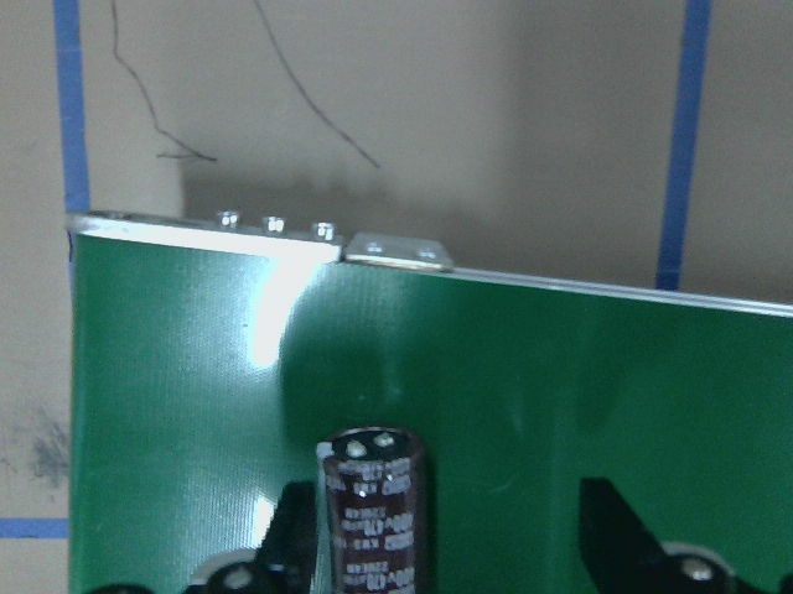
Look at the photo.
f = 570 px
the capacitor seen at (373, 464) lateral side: left
